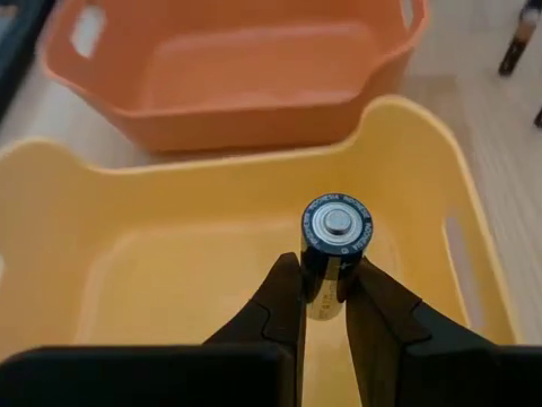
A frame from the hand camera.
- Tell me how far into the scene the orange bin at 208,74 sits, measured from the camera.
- approximately 28.1 cm
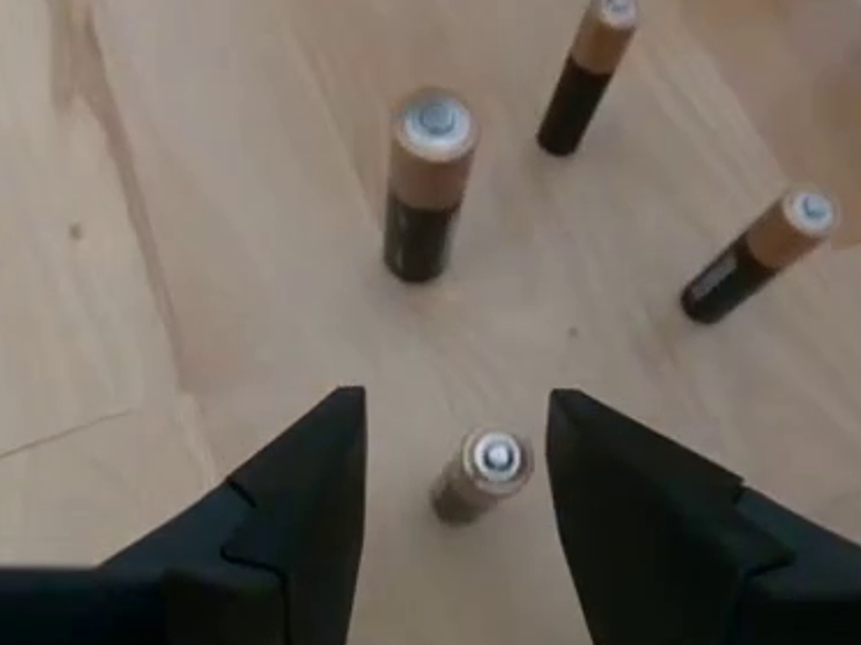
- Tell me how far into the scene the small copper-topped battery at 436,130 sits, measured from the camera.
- approximately 11.5 cm
